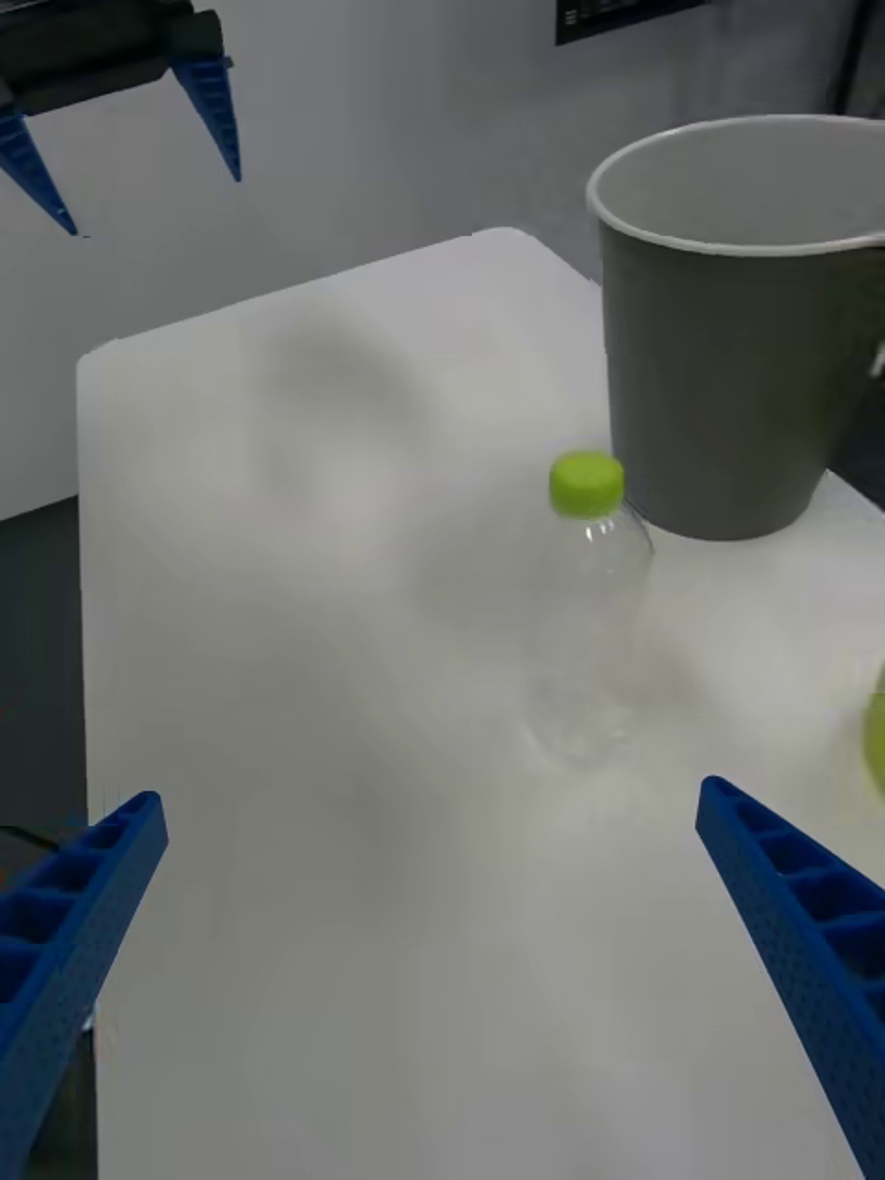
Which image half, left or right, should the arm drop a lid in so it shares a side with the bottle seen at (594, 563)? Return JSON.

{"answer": "right"}

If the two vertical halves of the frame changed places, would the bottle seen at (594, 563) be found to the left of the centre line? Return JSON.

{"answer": "yes"}

